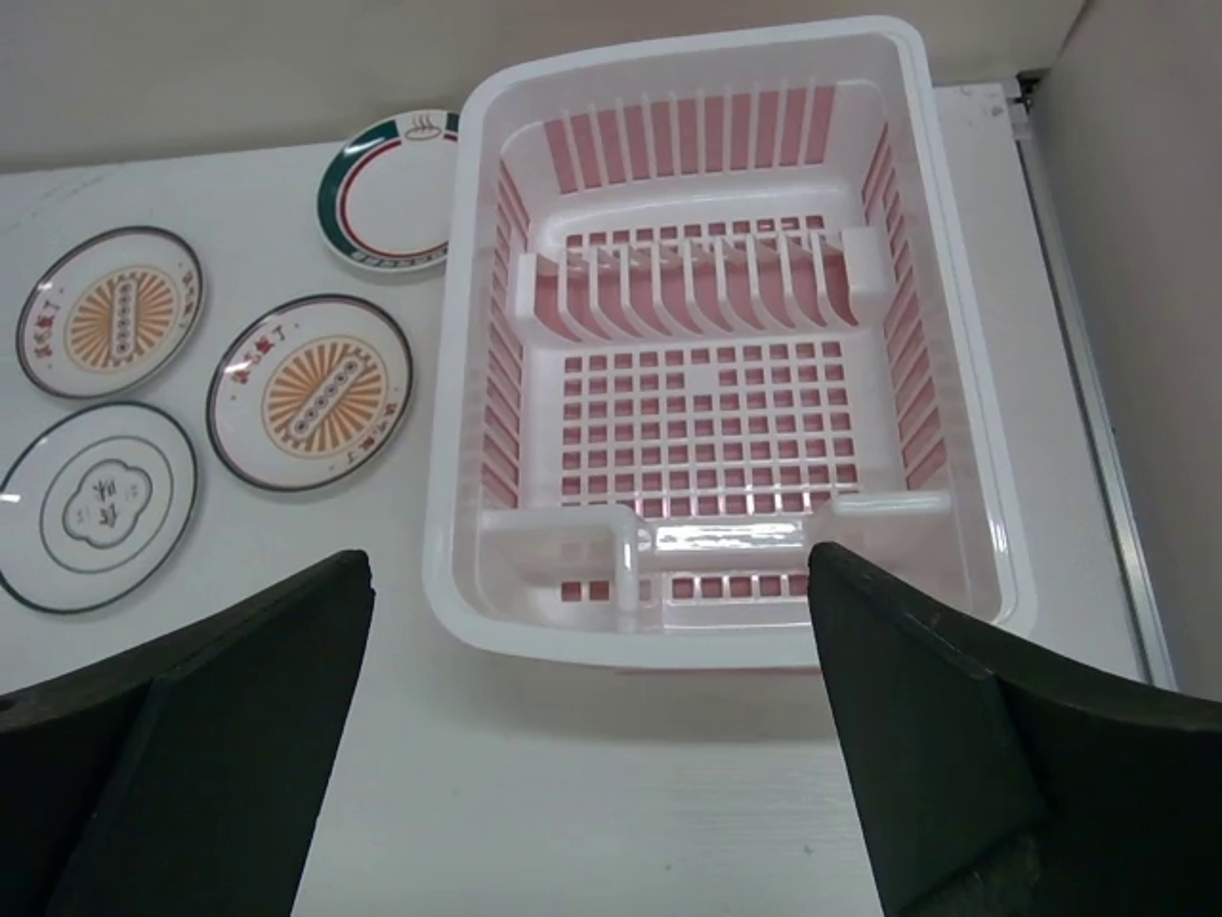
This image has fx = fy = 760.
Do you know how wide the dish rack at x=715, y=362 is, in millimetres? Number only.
311
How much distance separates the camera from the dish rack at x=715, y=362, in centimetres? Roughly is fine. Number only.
58
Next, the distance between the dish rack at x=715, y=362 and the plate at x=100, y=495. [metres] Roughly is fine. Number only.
0.52
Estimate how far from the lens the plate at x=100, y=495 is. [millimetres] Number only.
618
